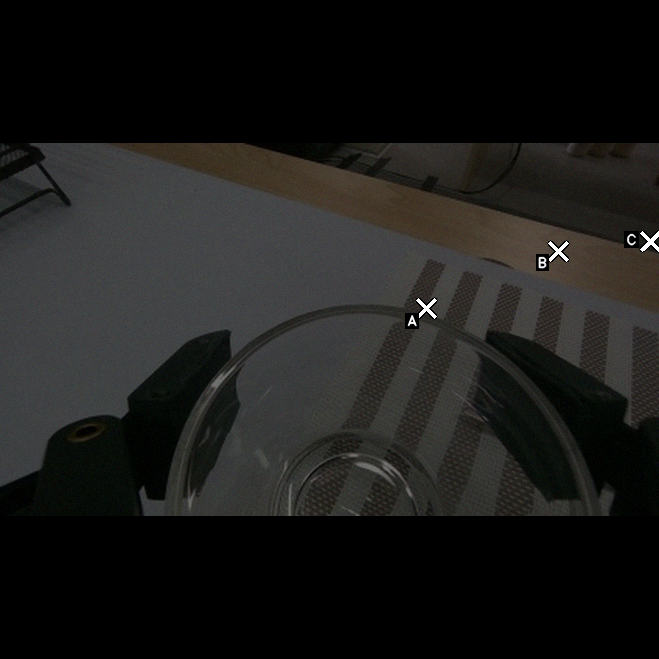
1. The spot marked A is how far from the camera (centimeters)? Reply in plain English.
The distance from the camera to the spot marked A is 18.8 cm.
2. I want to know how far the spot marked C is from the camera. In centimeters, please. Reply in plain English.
The distance from the camera to the spot marked C is 118.4 cm.
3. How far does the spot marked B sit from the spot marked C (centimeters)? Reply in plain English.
The distance from the spot marked C to the spot marked B is 137.2 cm.
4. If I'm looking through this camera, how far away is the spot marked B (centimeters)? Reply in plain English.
From where the picture was taken, the spot marked B is about 24.2 cm away.
